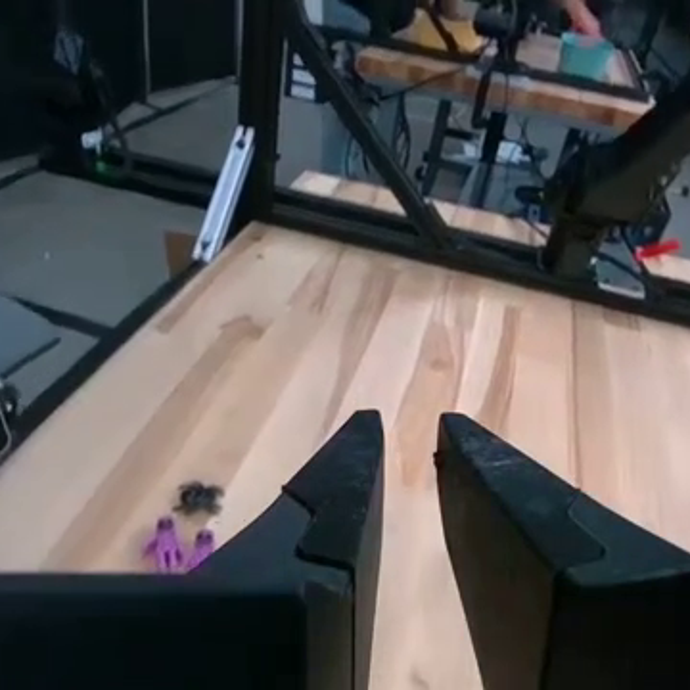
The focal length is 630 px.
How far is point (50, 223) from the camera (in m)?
2.44
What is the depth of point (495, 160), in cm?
299.6
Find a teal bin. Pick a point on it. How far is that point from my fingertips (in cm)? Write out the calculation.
Where the fingertips would meet: pixel (421, 449), depth ≈ 10.9 cm
Teal bin: pixel (587, 50), depth ≈ 171.0 cm
Forward = object depth - fingertip depth = 171.0 - 10.9 = 160.1 cm
Right of the fingertips ≈ 61.5 cm
Down from the fingertips ≈ -82.2 cm
Straight-line distance = sqrt(forward^2 + right^2 + down^2) = sqrt(160.1^2 + 61.5^2 + (-82.2)^2) = 190.2 cm
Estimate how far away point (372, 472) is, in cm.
8.1
